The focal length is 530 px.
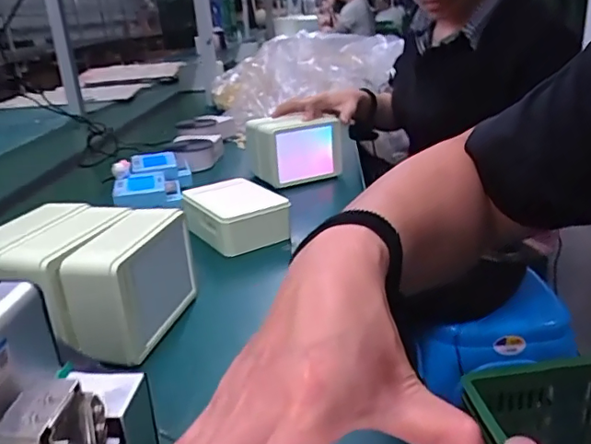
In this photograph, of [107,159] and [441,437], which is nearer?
[441,437]

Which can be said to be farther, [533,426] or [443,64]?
[533,426]

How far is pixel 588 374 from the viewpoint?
0.946m

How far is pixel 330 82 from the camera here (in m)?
1.315

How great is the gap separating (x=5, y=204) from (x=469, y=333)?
920mm

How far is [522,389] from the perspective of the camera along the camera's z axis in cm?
93.8

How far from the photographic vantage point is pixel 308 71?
4.297 ft

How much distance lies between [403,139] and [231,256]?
0.884 meters

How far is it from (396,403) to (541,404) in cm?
87.6

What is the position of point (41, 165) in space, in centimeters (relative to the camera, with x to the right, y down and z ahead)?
(-59.4, -13.3, 125.1)

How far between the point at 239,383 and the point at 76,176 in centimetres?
100.5

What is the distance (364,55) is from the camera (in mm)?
1489

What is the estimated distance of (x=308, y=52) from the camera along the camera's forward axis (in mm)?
1306

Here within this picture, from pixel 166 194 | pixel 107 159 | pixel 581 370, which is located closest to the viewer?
pixel 166 194

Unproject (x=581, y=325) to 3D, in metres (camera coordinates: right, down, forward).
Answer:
(0.528, 0.191, 0.987)

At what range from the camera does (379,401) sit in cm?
22.6

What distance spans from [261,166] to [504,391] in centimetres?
57.7

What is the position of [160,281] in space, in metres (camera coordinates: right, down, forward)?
(-0.137, 0.060, 0.542)

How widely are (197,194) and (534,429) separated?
746 mm

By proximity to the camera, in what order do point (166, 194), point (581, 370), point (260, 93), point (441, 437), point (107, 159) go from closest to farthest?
point (441, 437) → point (166, 194) → point (581, 370) → point (107, 159) → point (260, 93)

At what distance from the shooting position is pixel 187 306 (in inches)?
22.07

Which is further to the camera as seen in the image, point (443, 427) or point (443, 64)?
point (443, 64)

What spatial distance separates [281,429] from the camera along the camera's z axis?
0.198 m
